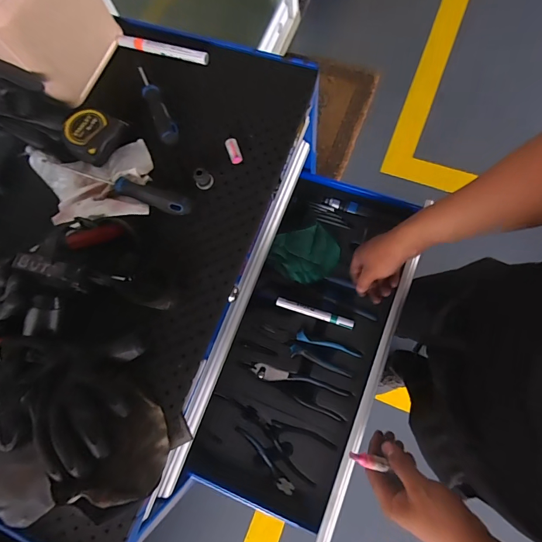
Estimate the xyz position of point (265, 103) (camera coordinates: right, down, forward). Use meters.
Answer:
(-0.007, -0.230, 0.491)

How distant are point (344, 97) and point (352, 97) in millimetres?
33

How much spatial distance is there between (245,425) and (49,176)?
492 millimetres

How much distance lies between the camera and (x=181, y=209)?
0.451 metres

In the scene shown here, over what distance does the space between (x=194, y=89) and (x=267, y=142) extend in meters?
0.138

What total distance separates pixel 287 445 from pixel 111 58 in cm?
67.9

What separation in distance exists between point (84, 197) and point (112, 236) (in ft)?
0.210

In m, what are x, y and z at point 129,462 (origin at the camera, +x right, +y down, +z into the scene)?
(-0.153, 0.208, 0.387)

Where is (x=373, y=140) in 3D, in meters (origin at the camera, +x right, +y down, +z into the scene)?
(0.428, -0.542, 1.483)

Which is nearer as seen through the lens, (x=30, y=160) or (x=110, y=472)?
(x=110, y=472)

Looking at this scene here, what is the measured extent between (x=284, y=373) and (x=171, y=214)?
345 millimetres

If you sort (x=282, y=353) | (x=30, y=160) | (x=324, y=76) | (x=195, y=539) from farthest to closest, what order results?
(x=324, y=76), (x=195, y=539), (x=282, y=353), (x=30, y=160)

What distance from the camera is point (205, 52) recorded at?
512 millimetres

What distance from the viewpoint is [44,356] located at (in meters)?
0.383

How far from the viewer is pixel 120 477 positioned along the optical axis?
0.382 metres

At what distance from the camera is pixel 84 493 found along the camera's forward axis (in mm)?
356

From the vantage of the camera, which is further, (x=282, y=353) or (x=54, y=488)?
(x=282, y=353)

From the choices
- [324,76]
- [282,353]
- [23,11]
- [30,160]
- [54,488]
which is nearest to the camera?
[54,488]

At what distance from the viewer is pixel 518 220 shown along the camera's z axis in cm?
40.9

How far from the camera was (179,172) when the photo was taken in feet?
1.581

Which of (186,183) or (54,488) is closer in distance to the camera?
(54,488)

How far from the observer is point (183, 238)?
1.520ft

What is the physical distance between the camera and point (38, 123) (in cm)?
48.2
